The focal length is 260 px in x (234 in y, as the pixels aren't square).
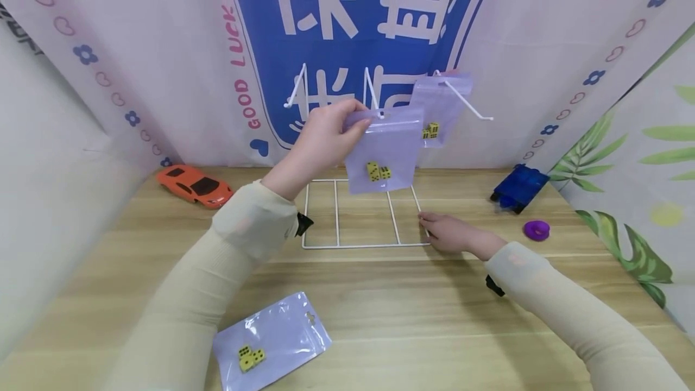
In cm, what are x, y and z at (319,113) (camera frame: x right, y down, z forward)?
(-3.8, -9.7, 27.7)

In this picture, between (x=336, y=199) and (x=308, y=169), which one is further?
(x=336, y=199)

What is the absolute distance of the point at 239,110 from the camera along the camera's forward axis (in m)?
0.539

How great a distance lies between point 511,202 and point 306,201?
1.494 ft

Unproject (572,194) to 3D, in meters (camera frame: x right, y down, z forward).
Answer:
(0.531, -0.006, 0.640)

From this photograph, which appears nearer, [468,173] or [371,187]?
[371,187]

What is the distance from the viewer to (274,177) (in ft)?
0.870

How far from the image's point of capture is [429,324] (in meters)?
0.412

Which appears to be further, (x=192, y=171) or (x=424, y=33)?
(x=192, y=171)

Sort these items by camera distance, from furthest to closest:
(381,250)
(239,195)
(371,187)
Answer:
(381,250) > (371,187) > (239,195)

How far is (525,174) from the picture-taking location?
0.652 m

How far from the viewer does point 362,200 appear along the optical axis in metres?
0.598

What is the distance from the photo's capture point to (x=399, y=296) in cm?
43.8

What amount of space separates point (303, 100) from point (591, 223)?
68.5 centimetres

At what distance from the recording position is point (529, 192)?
598 millimetres

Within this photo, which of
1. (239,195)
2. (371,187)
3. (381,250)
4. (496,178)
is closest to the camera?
(239,195)

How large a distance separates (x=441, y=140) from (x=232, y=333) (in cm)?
50.9

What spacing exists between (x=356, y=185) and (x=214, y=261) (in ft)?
0.691

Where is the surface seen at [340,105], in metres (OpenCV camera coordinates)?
(-0.016, -0.108, 0.278)

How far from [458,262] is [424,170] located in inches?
11.71

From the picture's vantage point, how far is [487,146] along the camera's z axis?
0.661m

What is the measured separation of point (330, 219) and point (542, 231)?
0.430 metres

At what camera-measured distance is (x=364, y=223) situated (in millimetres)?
549
